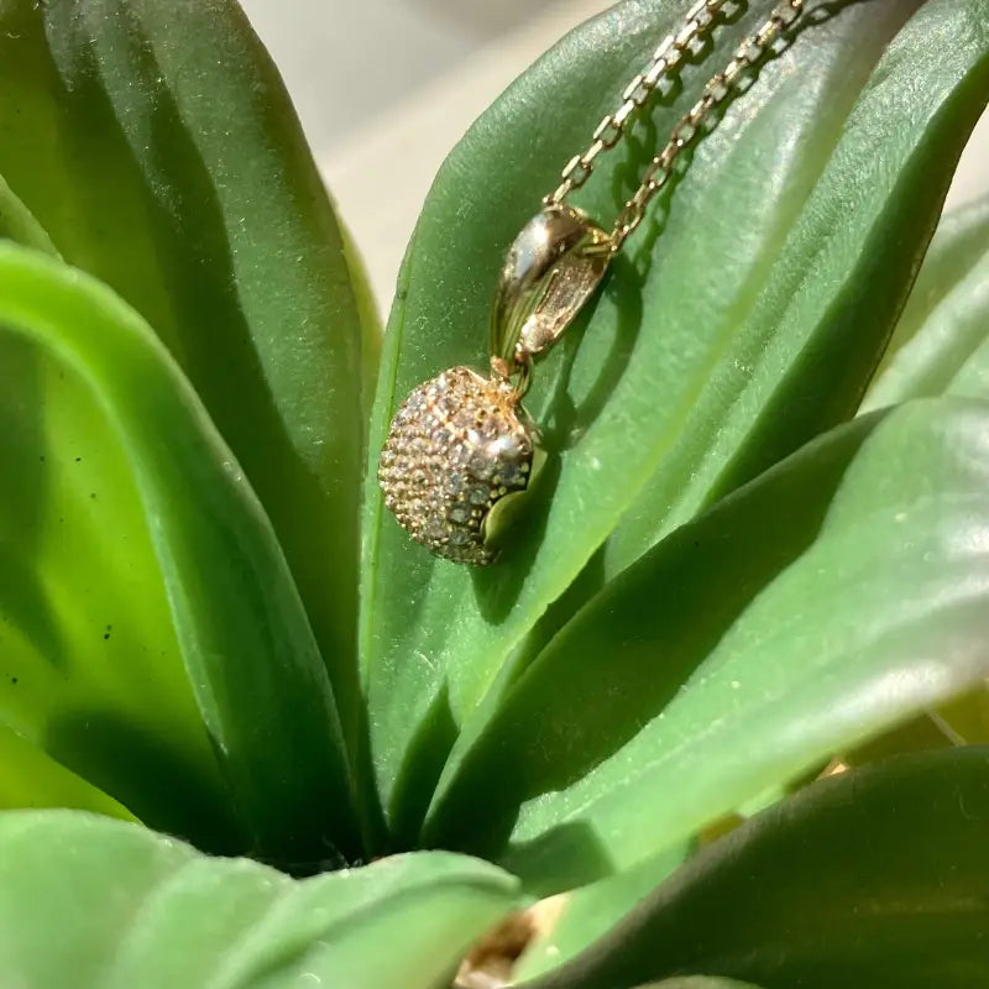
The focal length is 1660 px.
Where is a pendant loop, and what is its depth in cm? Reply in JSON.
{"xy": [547, 282], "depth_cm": 8.8}
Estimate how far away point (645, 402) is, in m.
0.084
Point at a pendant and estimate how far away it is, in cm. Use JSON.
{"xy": [487, 414], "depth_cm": 8.6}
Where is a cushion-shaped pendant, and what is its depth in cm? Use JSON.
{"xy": [455, 461], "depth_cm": 8.6}
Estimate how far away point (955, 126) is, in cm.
7.6
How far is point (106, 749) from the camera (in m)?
0.082
